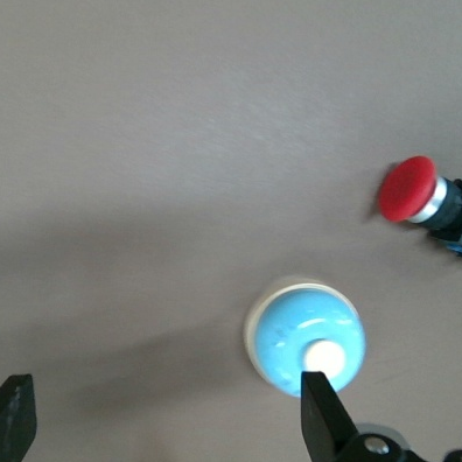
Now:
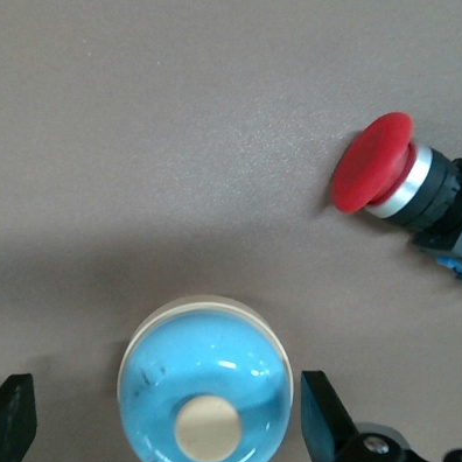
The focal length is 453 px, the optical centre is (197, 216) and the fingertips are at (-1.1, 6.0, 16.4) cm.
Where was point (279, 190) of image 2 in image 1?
[341, 206]
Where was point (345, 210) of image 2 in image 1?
[391, 220]
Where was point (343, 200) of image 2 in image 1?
[389, 213]
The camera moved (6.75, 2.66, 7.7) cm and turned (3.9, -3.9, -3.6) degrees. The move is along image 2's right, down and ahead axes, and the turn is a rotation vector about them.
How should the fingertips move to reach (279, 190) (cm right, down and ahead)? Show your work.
Same point in image 1: (341, 206)
Lens distortion: small
Corrected for the turn = (341, 206) rotated by (-3.9, 3.9, 3.6) degrees = (375, 247)
Parallax in x = 375 - 279 = 96 px
Pixels from centre = 375 - 197 = 178 px
Depth = (focal length · move right - pixels from centre · move ahead) / parallax = (453 · 6.75 - 178 · 7.7) / 96 = (3057.75 - 1370.6) / 96 = 1687.15 / 96 = 17.6 cm
Right of the camera = (x - centre x) · depth / focal length = (279 - 197) · 17.6 / 453 = 3.2 cm
Down from the camera = (y - centre y) · depth / focal length = (190 - 216) · 17.6 / 453 = -1.0 cm
Offset = (right, down, depth) - fingertips = (3.2, -1.0, 17.6) - (-1.1, 6.0, 16.4) = (4.3, -7.0, 1.2) cm
Is that point where the fingertips would close? no
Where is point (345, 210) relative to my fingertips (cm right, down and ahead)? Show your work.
Same point in image 1: (391, 220)
Lens distortion: small
Corrected for the turn = (391, 220) rotated by (-3.9, 3.9, 3.6) degrees = (428, 265)
Parallax in x = 428 - 345 = 83 px
Pixels from centre = 428 - 197 = 231 px
Depth = (focal length · move right - pixels from centre · move ahead) / parallax = (453 · 6.75 - 231 · 7.7) / 83 = (3057.75 - 1778.7) / 83 = 1279.05 / 83 = 15.4 cm
Right of the camera = (x - centre x) · depth / focal length = (345 - 197) · 15.4 / 453 = 5.0 cm
Down from the camera = (y - centre y) · depth / focal length = (210 - 216) · 15.4 / 453 = -0.2 cm
Offset = (right, down, depth) - fingertips = (5.0, -0.2, 15.4) - (-1.1, 6.0, 16.4) = (6.1, -6.2, -1.0) cm
Is that point where the fingertips would close? no
